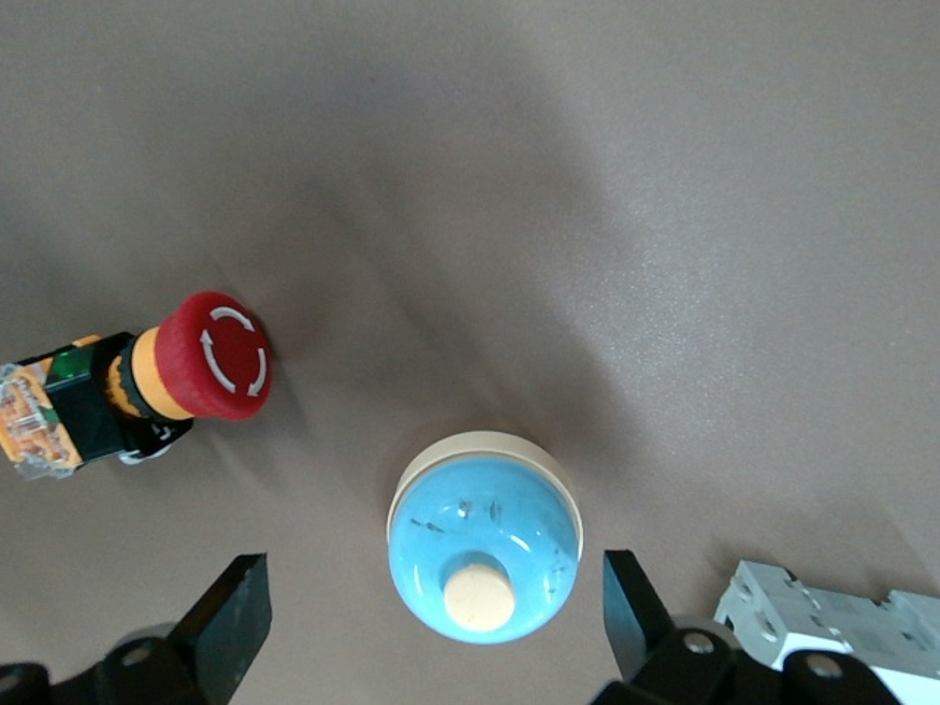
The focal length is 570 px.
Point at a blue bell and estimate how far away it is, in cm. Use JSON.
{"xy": [483, 536], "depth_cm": 15.7}
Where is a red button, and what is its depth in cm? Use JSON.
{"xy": [212, 359], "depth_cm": 15.4}
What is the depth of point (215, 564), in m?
0.206
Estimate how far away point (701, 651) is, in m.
0.101
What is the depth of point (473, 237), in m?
0.170
